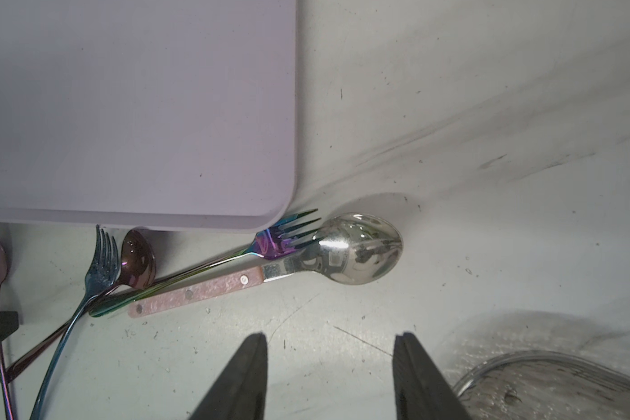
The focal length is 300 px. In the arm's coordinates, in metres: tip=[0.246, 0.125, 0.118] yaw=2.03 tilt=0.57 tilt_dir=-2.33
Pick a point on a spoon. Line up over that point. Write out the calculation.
Spoon: at (359, 249)
Spot straight below the gripper: (365, 280)
Error right in the image: about -0.004 m
Error up in the image: about 0.017 m
Image right, in the arm's axes = (cos(yaw), sin(yaw)) = (cos(2.03), sin(2.03)) = (-0.443, 0.896)
Image up, in the arm's axes = (-sin(yaw), cos(yaw)) = (-0.896, -0.443)
Move = error right * image right + error up * image up = -0.004 * (-0.443, 0.896) + 0.017 * (-0.896, -0.443) = (-0.013, -0.011) m
Target = tip + move = (0.246, 0.125) + (-0.013, -0.011) = (0.233, 0.114) m
Length of the move = sqrt((-0.013)^2 + (-0.011)^2) = 0.017 m
Lined up before the move (within 0.02 m)? 0.017 < 0.02, so yes
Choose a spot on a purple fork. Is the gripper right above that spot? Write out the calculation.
Purple fork: at (278, 241)
Spot straight below the gripper: (365, 280)
Error right in the image: about -0.060 m
Error up in the image: about 0.018 m
Image right, in the arm's axes = (cos(yaw), sin(yaw)) = (cos(2.03), sin(2.03)) = (-0.443, 0.896)
Image up, in the arm's axes = (-sin(yaw), cos(yaw)) = (-0.896, -0.443)
Move = error right * image right + error up * image up = -0.060 * (-0.443, 0.896) + 0.018 * (-0.896, -0.443) = (0.010, -0.062) m
Target = tip + move = (0.246, 0.125) + (0.010, -0.062) = (0.256, 0.063) m
Length of the move = sqrt(0.010^2 + (-0.062)^2) = 0.063 m
Lined up (within 0.02 m)? 0.063 >= 0.02, so no
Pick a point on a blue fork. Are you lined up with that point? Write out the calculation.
Blue fork: at (104, 271)
Spot straight below the gripper: (365, 280)
Error right in the image: about -0.201 m
Error up in the image: about -0.009 m, ignoring height (the point only appears above the landing spot because of the viewpoint)
Image right, in the arm's axes = (cos(yaw), sin(yaw)) = (cos(2.03), sin(2.03)) = (-0.443, 0.896)
Image up, in the arm's axes = (-sin(yaw), cos(yaw)) = (-0.896, -0.443)
Move = error right * image right + error up * image up = -0.201 * (-0.443, 0.896) + (-0.009) * (-0.896, -0.443) = (0.097, -0.176) m
Target = tip + move = (0.246, 0.125) + (0.097, -0.176) = (0.343, -0.051) m
Length of the move = sqrt(0.097^2 + (-0.176)^2) = 0.201 m
Lined up (within 0.02 m)? 0.201 >= 0.02, so no
